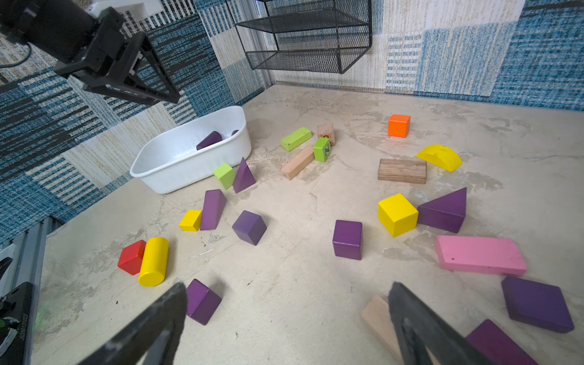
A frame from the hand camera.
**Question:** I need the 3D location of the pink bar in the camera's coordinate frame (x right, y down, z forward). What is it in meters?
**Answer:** (0.185, 0.065, 0.192)

